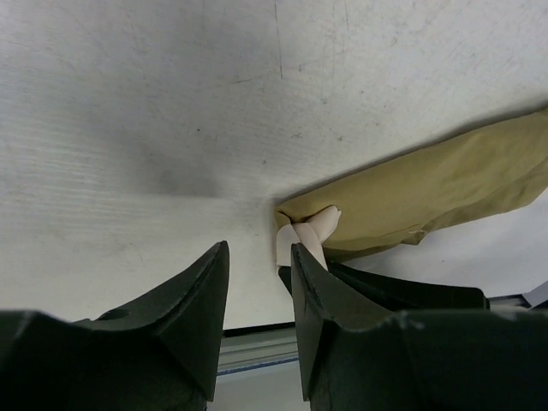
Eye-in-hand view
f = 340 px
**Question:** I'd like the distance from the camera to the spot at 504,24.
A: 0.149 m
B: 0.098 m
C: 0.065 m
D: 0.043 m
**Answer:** A

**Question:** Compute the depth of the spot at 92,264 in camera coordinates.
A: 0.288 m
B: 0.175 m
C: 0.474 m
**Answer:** B

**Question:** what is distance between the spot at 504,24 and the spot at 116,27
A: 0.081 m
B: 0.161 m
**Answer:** B

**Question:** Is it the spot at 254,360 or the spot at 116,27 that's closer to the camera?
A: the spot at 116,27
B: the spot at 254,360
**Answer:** A

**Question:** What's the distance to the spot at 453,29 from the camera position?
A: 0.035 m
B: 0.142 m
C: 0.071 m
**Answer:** B

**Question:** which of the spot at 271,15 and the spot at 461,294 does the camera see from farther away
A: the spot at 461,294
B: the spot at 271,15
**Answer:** A

